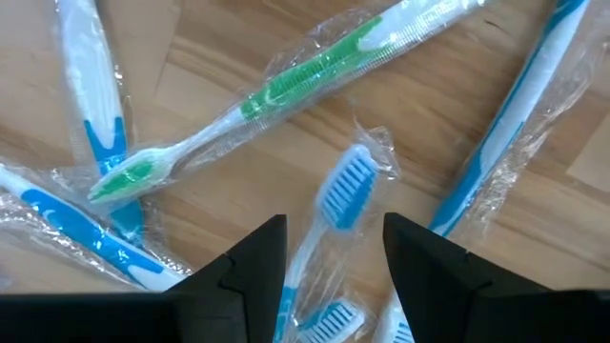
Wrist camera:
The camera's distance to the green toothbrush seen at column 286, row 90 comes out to 12 cm.
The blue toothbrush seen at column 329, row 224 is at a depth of 13 cm.
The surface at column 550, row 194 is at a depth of 13 cm.
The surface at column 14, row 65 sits 12 cm from the camera.
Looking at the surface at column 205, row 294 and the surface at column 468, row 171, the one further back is the surface at column 468, row 171.
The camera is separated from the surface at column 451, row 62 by 12 cm.
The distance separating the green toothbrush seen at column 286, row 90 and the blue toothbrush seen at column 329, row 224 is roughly 6 cm.
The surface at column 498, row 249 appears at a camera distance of 14 cm.
